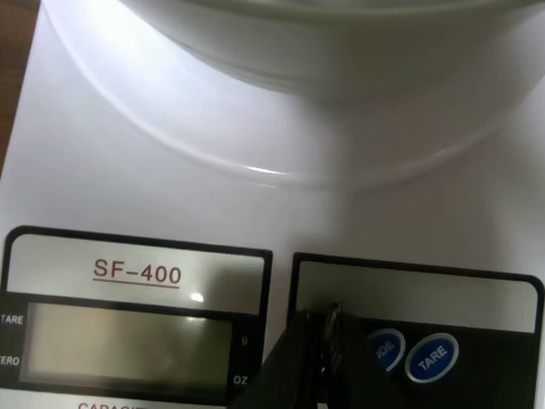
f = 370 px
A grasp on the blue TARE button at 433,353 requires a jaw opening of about 0.4 in.
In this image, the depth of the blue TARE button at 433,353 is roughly 3.8 in.
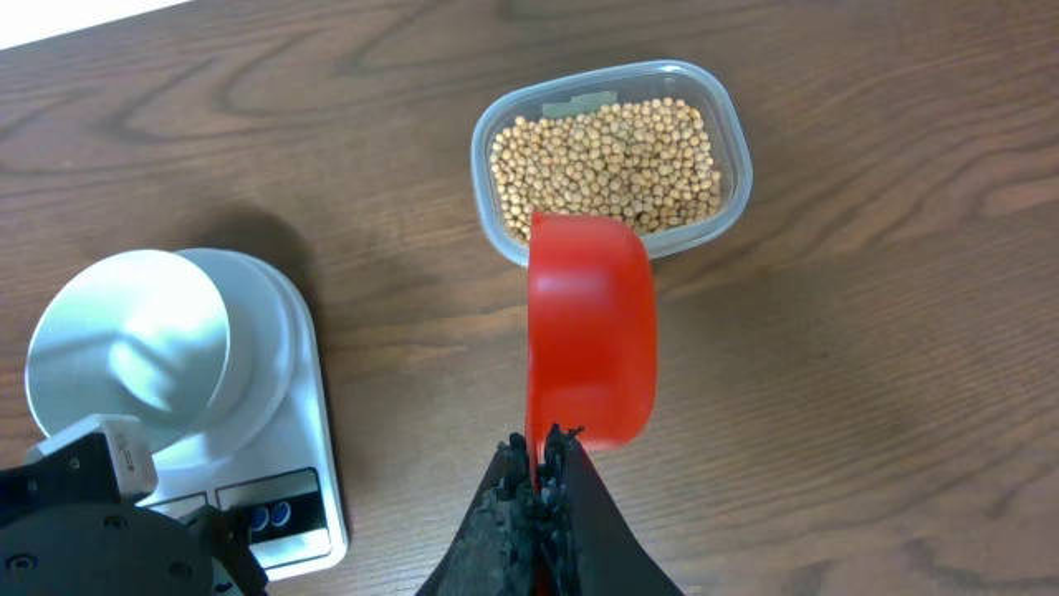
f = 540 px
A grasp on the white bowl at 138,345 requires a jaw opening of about 4.7 in.
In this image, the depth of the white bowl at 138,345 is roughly 13.5 in.
